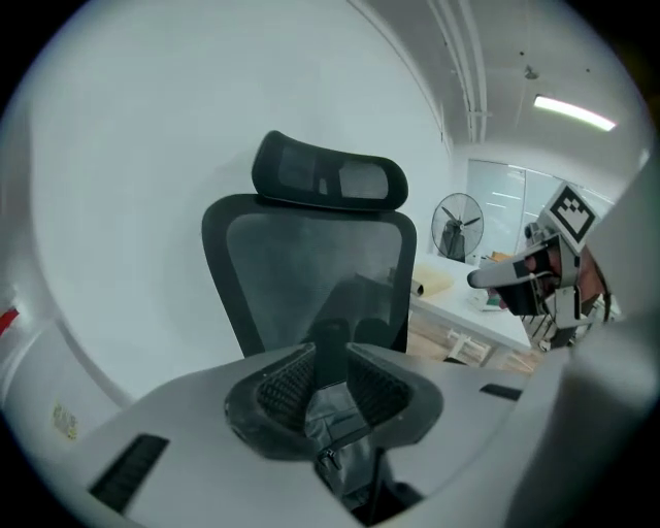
the surface at x=217, y=226 camera range ... 23.6cm.
true distance the surface at x=442, y=192 to the surface at x=198, y=253 ... 239.7cm.
sensor-to-surface at x=225, y=348 distance ... 31.2cm.
